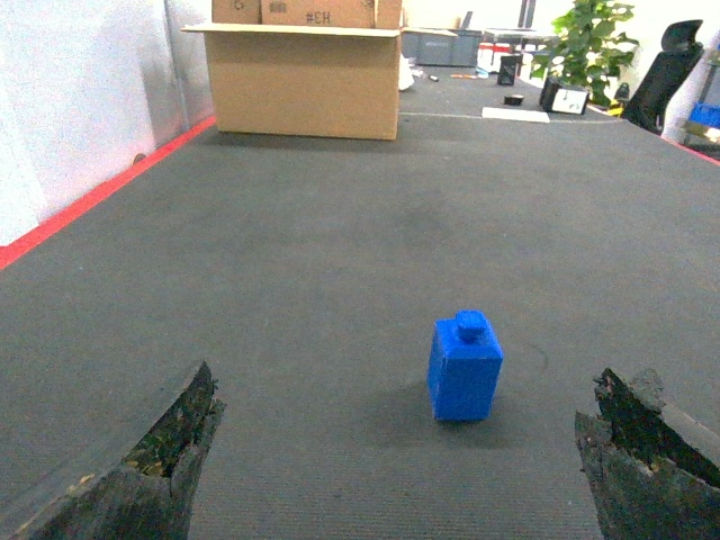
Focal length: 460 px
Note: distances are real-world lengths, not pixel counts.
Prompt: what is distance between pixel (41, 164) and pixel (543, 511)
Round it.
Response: The 3D distance between pixel (41, 164) and pixel (543, 511) comes to 80 cm.

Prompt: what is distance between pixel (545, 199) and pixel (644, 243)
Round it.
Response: The 3D distance between pixel (545, 199) and pixel (644, 243) comes to 20 cm.

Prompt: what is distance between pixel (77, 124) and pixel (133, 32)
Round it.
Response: The 3D distance between pixel (77, 124) and pixel (133, 32) comes to 29 cm.

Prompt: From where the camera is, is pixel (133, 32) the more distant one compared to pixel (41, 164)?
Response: yes

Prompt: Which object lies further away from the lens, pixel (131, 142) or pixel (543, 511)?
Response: Between pixel (543, 511) and pixel (131, 142), the one that lies farther from the camera is pixel (131, 142).

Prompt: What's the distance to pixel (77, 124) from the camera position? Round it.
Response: The camera is separated from pixel (77, 124) by 77 cm.

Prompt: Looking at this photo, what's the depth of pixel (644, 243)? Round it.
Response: The distance from the camera to pixel (644, 243) is 69 cm.

